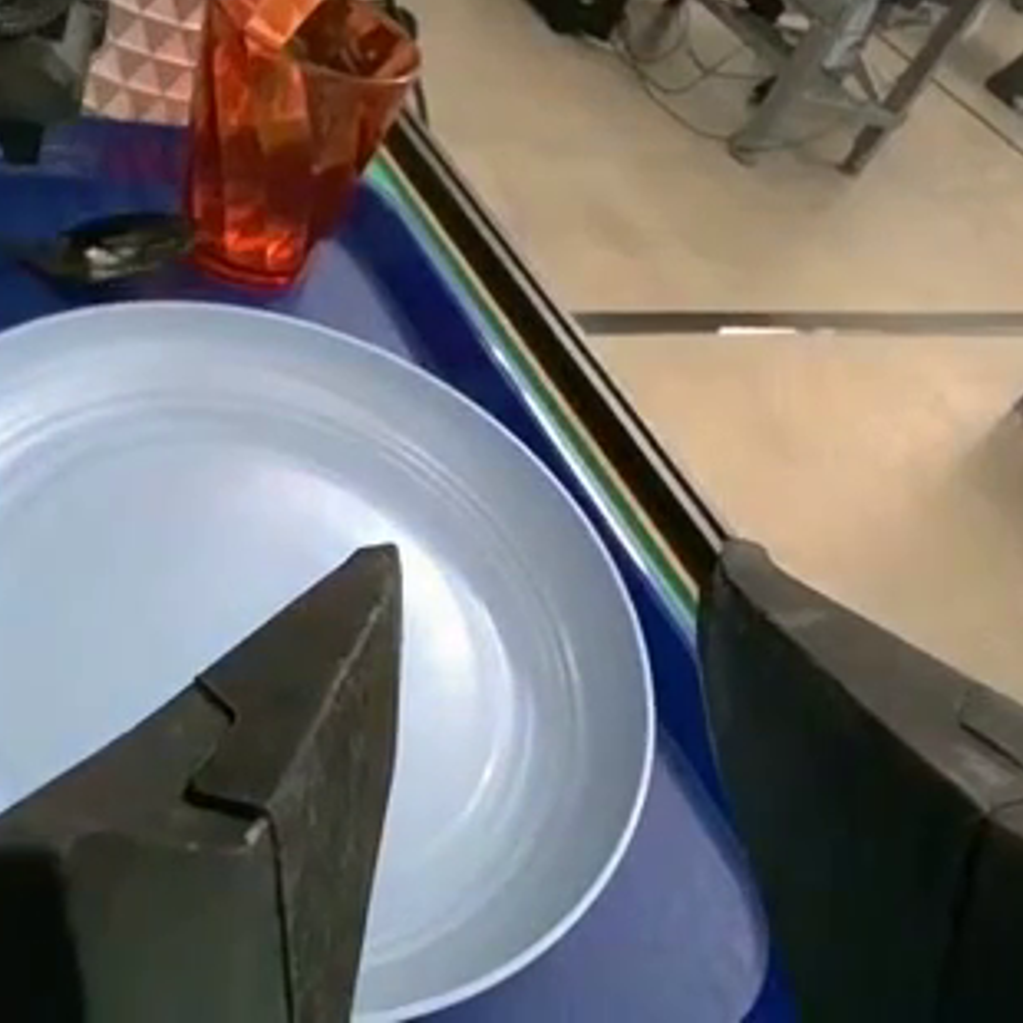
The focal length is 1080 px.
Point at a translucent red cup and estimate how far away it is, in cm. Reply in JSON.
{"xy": [305, 54], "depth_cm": 45.7}
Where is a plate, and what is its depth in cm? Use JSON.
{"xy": [130, 473], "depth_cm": 36.5}
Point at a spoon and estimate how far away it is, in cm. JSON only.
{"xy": [107, 249], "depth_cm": 43.6}
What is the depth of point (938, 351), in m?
2.834
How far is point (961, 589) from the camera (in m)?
2.075
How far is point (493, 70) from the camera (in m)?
2.969
